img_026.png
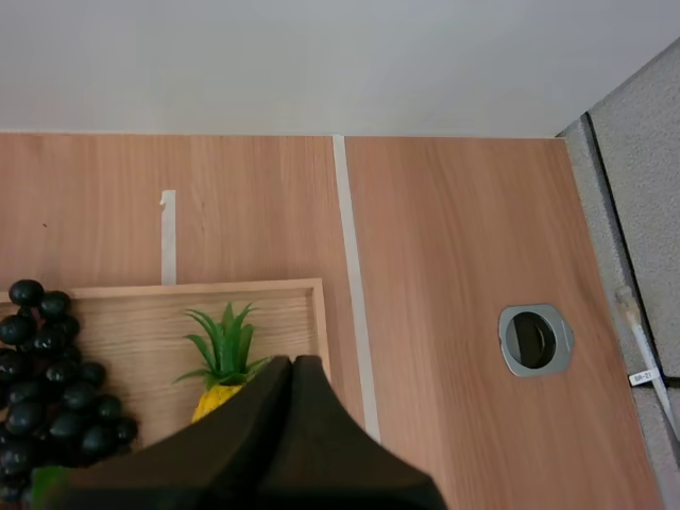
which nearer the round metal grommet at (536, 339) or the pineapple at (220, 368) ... The pineapple.
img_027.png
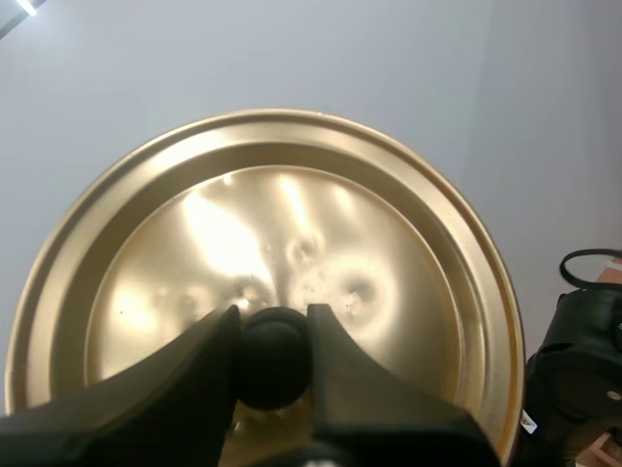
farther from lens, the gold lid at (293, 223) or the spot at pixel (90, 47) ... The spot at pixel (90, 47).
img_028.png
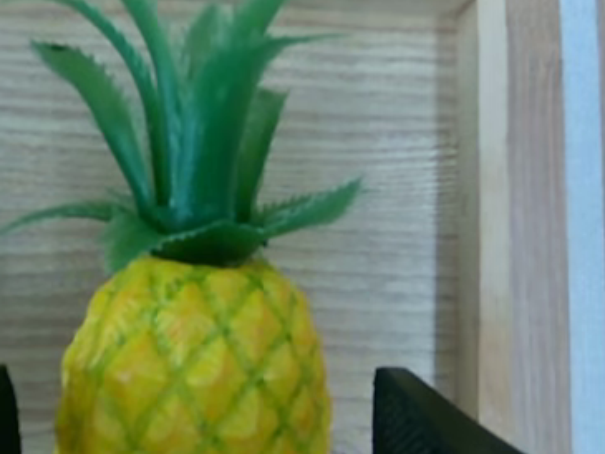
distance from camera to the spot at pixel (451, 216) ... 18 cm.
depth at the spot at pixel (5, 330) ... 16 cm.
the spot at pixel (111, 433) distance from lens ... 11 cm.
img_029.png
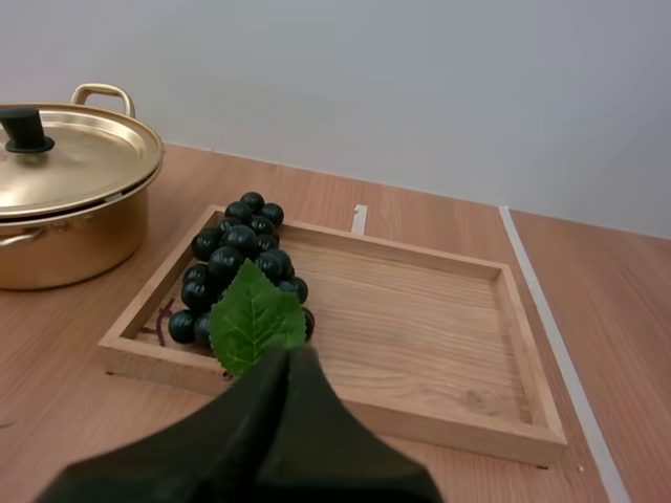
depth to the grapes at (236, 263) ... 23 cm.
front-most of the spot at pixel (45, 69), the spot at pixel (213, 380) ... The spot at pixel (213, 380).
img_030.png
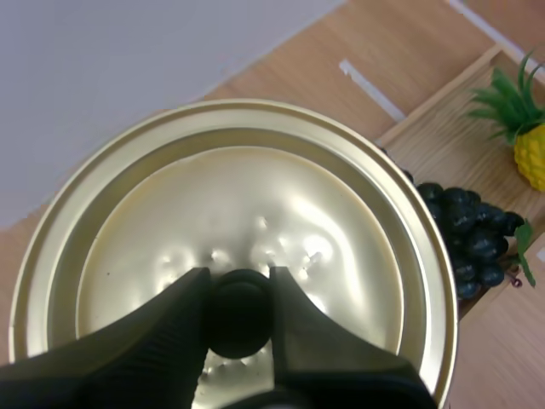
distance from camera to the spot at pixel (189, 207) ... 16 cm.
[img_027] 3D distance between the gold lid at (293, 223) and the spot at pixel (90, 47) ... 31 cm.
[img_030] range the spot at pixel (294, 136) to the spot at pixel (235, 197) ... 4 cm.
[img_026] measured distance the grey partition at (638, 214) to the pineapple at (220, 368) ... 40 cm.
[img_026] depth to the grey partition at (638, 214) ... 39 cm.
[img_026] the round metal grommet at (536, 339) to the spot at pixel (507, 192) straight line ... 16 cm.
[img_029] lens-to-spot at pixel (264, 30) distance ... 40 cm.
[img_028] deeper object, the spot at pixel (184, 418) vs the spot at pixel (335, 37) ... The spot at pixel (335, 37).
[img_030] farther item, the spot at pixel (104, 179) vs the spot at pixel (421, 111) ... The spot at pixel (421, 111).
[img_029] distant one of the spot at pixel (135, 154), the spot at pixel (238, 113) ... The spot at pixel (238, 113).
